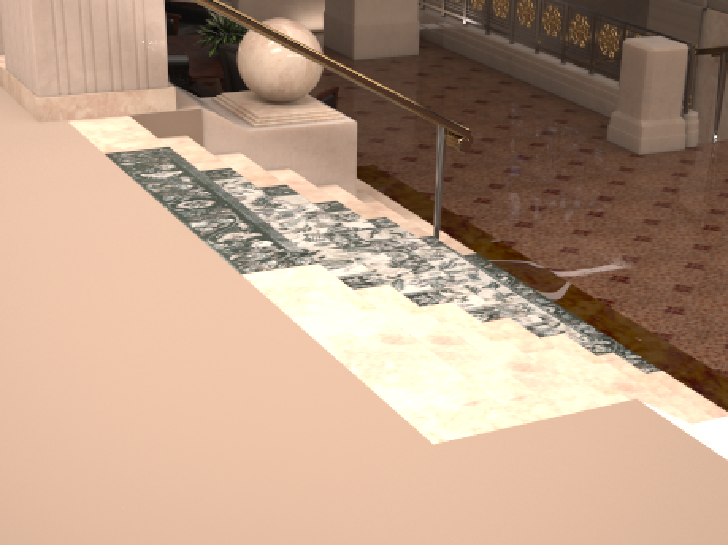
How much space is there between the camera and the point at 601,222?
9274 mm

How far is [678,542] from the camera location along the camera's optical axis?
369 cm

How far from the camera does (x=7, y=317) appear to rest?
16.7 feet

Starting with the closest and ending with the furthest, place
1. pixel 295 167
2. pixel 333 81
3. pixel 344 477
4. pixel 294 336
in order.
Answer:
pixel 344 477 < pixel 294 336 < pixel 295 167 < pixel 333 81

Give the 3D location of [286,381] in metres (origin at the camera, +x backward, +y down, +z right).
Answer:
(-4.62, 0.36, -0.25)

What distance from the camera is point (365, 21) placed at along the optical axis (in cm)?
1360

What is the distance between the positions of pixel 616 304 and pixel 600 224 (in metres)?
1.44

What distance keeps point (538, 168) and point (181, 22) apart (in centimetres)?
438

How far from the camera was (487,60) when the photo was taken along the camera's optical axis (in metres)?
13.6

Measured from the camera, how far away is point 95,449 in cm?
416

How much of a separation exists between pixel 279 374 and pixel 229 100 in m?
4.18

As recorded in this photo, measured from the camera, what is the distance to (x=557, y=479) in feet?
13.2

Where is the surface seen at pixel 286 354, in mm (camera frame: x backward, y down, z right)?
(-4821, 282, -264)

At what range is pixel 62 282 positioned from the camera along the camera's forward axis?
17.7 feet

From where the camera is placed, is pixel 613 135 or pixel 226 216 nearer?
pixel 226 216

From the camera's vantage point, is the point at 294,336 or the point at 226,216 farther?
the point at 226,216

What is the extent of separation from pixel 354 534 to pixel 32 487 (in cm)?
93

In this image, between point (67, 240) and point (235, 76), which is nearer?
point (67, 240)

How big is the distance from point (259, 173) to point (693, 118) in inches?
182

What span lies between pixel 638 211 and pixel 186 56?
11.7ft

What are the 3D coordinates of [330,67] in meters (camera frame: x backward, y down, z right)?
(-7.44, -1.06, -0.17)

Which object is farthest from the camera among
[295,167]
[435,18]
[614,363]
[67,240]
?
[435,18]

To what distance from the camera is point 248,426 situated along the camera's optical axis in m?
4.30
